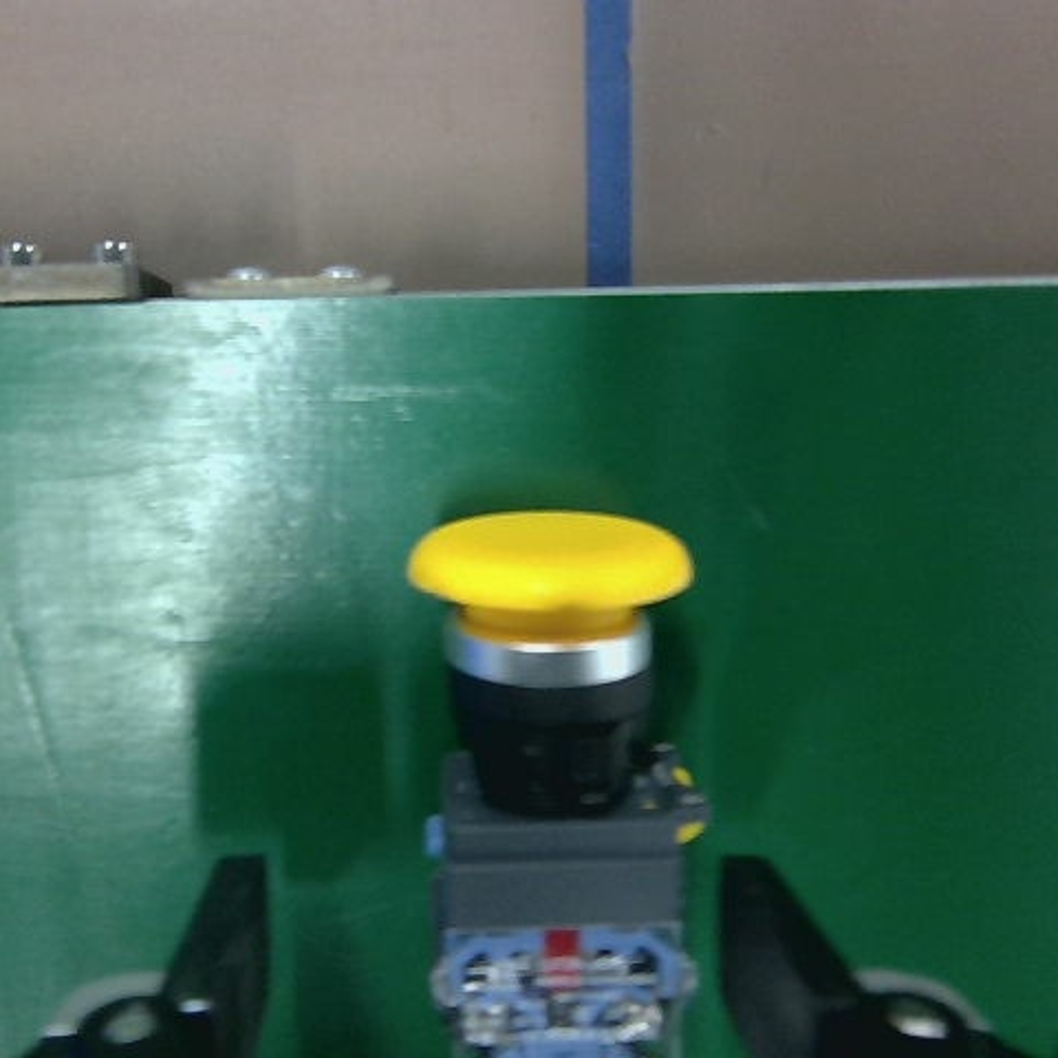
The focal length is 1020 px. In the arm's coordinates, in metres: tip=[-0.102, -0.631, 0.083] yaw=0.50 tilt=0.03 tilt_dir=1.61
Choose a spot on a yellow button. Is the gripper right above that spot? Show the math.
Yellow button: pixel (569, 574)
Where the gripper would land: (506, 899)
Error right in the image ≈ 0.010 m
Error up in the image ≈ 0.052 m
Image right, in the arm's axes = (cos(yaw), sin(yaw)) = (cos(0.50), sin(0.50)) = (0.878, 0.479)
Image up, in the arm's axes = (-sin(yaw), cos(yaw)) = (-0.479, 0.878)
Move = error right × image right + error up × image up = 0.010 × (0.878, 0.479) + 0.052 × (-0.479, 0.878) = (-0.016, 0.050) m
New position = tip + move = (-0.102, -0.631) + (-0.016, 0.050) = (-0.118, -0.581) m
Distance to move = √((-0.016)² + 0.050²) = 0.052 m
Lined up (within 0.02 m)? 0.052 ≥ 0.02, so no
